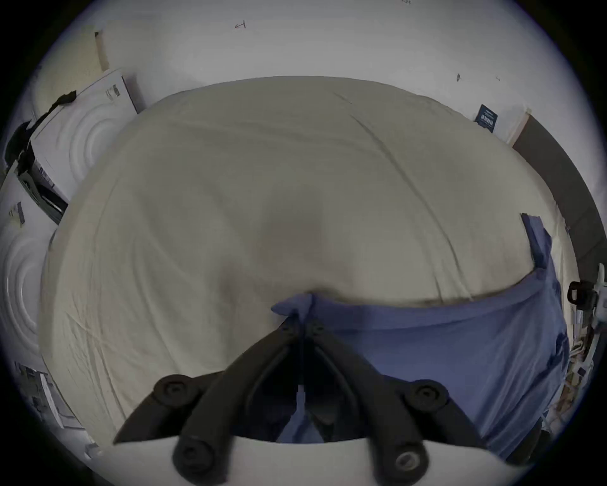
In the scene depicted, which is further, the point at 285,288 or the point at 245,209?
the point at 245,209

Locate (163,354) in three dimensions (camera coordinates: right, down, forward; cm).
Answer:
(-11.1, 8.8, 9.5)

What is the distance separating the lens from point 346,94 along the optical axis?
0.332 metres

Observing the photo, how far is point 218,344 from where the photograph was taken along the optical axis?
103mm

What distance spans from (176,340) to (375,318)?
0.151m

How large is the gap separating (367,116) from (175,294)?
1.219ft

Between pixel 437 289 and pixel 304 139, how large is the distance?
221 millimetres

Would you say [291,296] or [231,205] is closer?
[291,296]

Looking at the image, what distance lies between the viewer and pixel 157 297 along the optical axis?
0.376ft

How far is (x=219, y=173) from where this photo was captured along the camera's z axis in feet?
0.572

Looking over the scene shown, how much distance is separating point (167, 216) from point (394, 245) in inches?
8.63

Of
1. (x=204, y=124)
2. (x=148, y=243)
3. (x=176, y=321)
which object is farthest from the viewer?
(x=204, y=124)

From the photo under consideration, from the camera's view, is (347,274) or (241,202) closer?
(347,274)

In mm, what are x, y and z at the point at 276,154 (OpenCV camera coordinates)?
(-32, -102, 187)

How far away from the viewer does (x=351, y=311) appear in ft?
0.384

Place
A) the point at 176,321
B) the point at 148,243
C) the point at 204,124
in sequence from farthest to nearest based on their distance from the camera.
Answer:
the point at 204,124, the point at 148,243, the point at 176,321

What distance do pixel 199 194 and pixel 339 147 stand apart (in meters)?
0.170

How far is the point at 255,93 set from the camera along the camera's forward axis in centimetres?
33.0

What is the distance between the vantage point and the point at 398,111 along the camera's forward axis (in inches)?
11.62

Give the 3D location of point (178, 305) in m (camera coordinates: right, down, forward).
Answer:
(-0.099, 0.048, 0.113)

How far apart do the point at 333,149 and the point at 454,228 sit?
0.166m

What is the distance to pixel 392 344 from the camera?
4.45 inches

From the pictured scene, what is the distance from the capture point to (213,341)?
10.4 cm
